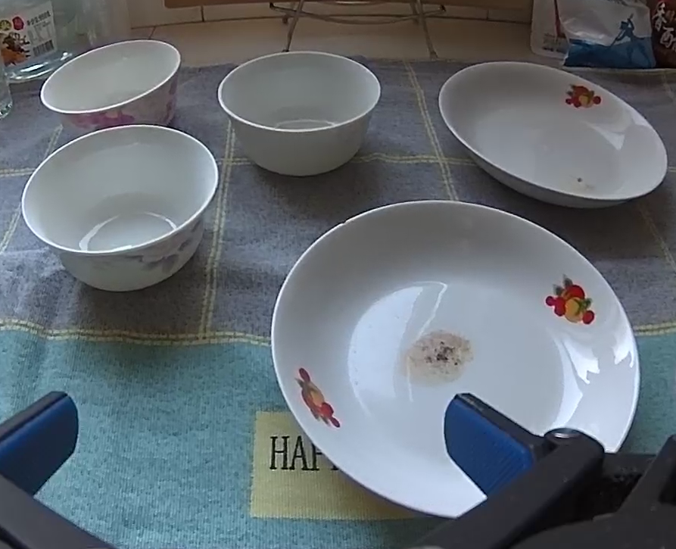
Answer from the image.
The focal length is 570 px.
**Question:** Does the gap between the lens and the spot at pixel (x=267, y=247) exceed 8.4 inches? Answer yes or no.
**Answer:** Yes

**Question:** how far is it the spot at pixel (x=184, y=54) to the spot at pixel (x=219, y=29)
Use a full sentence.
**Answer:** Between the spot at pixel (x=184, y=54) and the spot at pixel (x=219, y=29), the distance is 2.6 inches.

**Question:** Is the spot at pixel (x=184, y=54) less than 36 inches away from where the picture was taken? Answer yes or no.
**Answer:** Yes

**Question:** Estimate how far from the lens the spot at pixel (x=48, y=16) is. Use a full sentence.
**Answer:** The distance between the lens and the spot at pixel (x=48, y=16) is 17.5 inches.

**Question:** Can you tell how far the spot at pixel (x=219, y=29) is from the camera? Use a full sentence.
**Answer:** The camera depth at the spot at pixel (x=219, y=29) is 21.4 inches.

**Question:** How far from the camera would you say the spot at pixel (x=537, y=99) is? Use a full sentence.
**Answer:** From where the picture was taken, the spot at pixel (x=537, y=99) is about 17.1 inches away.

